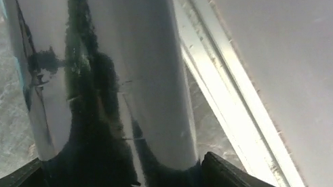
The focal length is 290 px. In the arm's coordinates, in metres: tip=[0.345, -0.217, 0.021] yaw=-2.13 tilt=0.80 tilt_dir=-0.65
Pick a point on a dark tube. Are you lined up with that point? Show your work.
Dark tube: at (116, 63)
Spot straight below the gripper: (128, 157)
Gap right in the picture ≈ -0.009 m
Gap up in the picture ≈ 0.042 m
Picture right, in the arm's axes = (cos(yaw), sin(yaw)) = (cos(-2.13), sin(-2.13)) = (-0.531, -0.848)
Picture up, in the arm's axes = (-sin(yaw), cos(yaw)) = (0.848, -0.531)
Move = gap right * picture right + gap up * picture up = -0.009 * (-0.531, -0.848) + 0.042 * (0.848, -0.531) = (0.040, -0.015) m
Goal = tip + move = (0.345, -0.217) + (0.040, -0.015) = (0.385, -0.232) m
Length of the move = sqrt(0.040^2 + (-0.015)^2) = 0.043 m
Lined up (within 0.02 m)? 0.043 >= 0.02, so no
